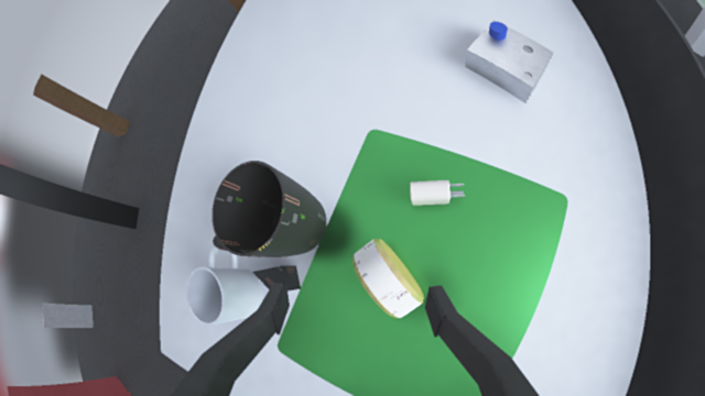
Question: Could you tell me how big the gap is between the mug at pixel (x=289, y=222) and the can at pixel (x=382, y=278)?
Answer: 6 cm

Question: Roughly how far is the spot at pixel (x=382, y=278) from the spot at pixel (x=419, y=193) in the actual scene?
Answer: 11 cm

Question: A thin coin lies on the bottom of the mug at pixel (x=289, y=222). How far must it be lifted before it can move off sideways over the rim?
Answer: 11 cm

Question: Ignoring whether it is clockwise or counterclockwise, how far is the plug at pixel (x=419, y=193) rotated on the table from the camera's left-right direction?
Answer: 1°

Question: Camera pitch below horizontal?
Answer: 68°

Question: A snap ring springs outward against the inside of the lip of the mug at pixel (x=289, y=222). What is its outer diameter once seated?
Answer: 9 cm

